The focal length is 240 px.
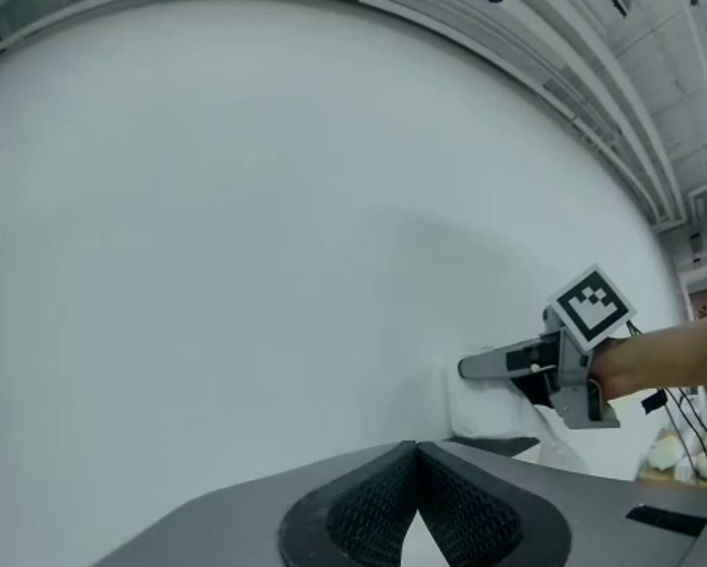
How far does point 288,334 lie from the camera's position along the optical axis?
0.857 feet

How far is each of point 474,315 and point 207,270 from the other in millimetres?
362

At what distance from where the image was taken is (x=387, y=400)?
25.6cm

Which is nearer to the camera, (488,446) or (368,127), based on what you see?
(488,446)

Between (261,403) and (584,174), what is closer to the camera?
(261,403)

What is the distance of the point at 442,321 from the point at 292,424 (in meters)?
0.232

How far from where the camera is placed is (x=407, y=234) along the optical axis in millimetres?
353

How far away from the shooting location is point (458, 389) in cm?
24.1

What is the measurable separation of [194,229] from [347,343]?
0.231 m

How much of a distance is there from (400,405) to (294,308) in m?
0.169

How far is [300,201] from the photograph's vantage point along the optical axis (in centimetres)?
32.8

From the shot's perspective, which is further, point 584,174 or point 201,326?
point 584,174

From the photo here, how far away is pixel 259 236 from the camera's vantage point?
0.296m

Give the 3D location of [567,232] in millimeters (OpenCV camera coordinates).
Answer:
(583, -170, 506)

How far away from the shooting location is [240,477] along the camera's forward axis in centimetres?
19.2

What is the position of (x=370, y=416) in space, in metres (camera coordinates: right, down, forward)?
(0.014, 0.151, 0.245)

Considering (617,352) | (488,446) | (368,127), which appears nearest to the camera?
(617,352)

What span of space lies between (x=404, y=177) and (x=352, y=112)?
0.177m

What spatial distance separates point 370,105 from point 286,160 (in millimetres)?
254

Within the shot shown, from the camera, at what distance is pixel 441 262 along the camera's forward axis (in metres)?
0.350

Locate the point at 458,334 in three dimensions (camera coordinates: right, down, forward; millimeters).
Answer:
(149, 71, 312)

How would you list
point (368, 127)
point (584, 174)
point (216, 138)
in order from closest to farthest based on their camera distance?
point (216, 138)
point (368, 127)
point (584, 174)

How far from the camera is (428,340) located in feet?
0.977
